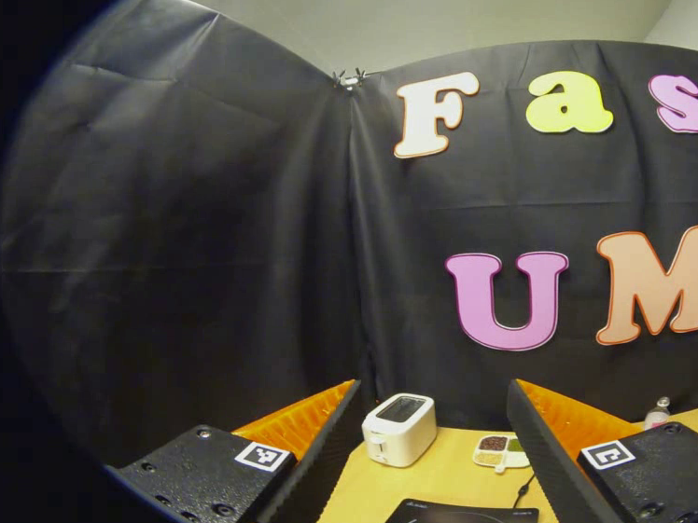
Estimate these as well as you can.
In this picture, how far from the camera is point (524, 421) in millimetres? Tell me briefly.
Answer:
Depth: 98 mm.
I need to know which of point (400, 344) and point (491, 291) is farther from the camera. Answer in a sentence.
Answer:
My answer is point (400, 344).
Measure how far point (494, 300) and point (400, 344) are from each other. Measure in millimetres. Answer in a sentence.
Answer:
I'd say 292 mm.
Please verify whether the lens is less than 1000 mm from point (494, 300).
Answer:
yes
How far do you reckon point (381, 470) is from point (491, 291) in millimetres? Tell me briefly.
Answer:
Around 570 mm.
